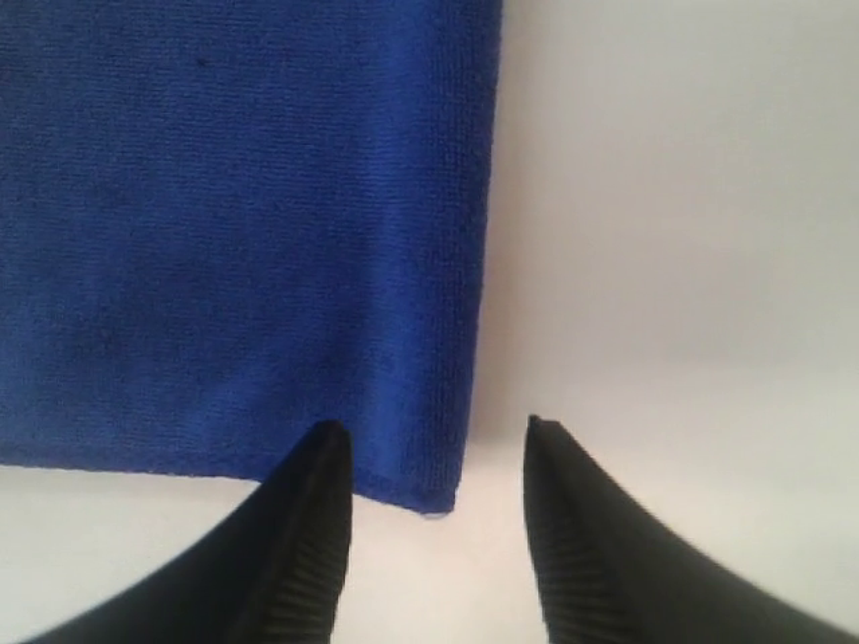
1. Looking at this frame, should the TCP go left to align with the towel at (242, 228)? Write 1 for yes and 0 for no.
1
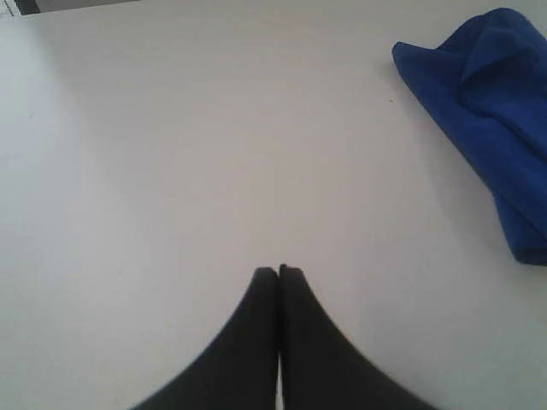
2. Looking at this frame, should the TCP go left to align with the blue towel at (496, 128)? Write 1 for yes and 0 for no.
0
